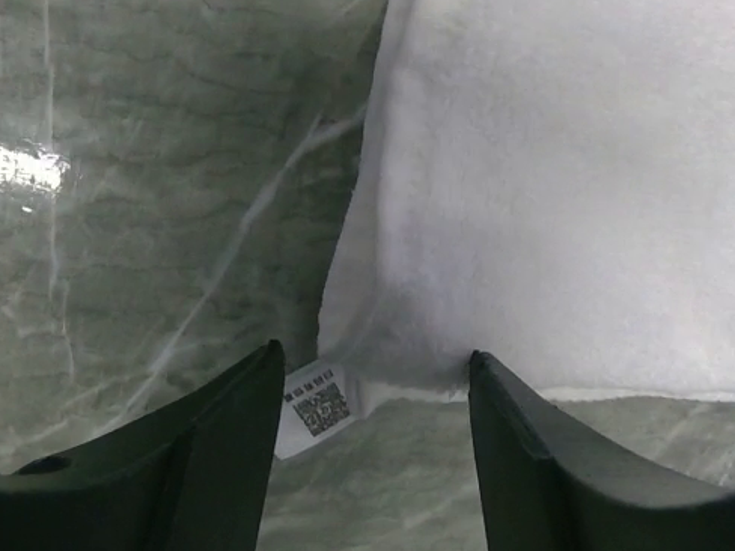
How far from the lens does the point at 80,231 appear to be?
143 mm

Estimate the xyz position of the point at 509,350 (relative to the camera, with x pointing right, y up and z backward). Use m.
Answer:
(0.041, -0.021, -0.166)

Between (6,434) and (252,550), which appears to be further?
(6,434)

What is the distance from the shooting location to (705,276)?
183 millimetres

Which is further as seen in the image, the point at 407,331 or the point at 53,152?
the point at 407,331

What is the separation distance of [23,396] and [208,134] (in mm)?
84

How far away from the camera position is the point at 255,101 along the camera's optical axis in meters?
0.14

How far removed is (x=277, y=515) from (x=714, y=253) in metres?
0.17

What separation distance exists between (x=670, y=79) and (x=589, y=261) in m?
0.05

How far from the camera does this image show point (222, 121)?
0.467 ft

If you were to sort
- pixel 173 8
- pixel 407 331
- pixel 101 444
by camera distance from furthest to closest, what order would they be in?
pixel 407 331 > pixel 173 8 > pixel 101 444

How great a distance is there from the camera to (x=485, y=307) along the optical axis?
0.16 metres

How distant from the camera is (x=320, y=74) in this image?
144 mm

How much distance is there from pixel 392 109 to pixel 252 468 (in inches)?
3.41

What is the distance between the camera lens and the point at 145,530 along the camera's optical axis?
0.221 ft

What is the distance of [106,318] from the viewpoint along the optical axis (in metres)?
0.15

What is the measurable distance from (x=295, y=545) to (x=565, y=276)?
13.1cm

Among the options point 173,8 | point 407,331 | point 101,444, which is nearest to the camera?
point 101,444

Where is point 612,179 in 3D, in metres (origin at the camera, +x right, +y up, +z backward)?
(0.070, 0.027, -0.165)

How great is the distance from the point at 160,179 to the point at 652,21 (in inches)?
5.08

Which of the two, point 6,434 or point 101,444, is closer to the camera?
point 101,444

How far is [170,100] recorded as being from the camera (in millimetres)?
137

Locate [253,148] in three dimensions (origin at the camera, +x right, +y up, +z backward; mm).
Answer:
(-28, 31, -147)
